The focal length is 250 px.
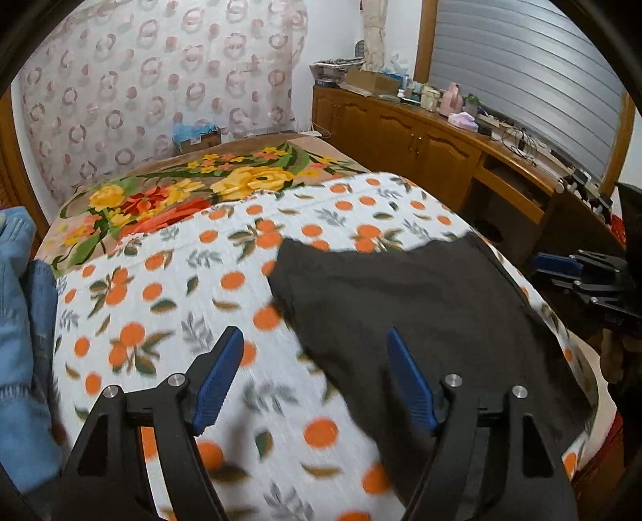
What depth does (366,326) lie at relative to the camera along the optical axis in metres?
0.159

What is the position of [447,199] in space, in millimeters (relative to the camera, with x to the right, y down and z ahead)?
(710, -374, 1145)

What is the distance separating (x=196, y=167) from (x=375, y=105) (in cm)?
113.9

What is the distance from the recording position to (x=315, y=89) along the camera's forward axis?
169.7 cm

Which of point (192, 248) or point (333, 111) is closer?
point (192, 248)

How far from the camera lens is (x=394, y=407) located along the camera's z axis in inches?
4.86

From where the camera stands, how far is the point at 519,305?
0.183m

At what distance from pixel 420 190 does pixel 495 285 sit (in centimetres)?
17.9

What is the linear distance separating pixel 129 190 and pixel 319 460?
1153mm

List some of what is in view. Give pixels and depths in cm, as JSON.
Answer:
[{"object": "bed", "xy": [257, 401], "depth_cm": 13.8}, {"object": "black pants", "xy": [401, 305], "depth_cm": 18.1}, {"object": "wooden cabinets", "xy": [421, 140], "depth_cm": 113.2}]

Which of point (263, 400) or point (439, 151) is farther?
point (439, 151)

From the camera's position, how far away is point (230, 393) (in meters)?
0.139

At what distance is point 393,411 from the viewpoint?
12.2 cm

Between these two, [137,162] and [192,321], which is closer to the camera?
[192,321]

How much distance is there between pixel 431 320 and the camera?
173 mm

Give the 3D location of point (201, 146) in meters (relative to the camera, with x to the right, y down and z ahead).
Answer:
(-0.753, -0.826, 1.379)

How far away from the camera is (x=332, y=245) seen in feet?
0.757

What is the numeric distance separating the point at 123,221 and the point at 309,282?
2.737 ft
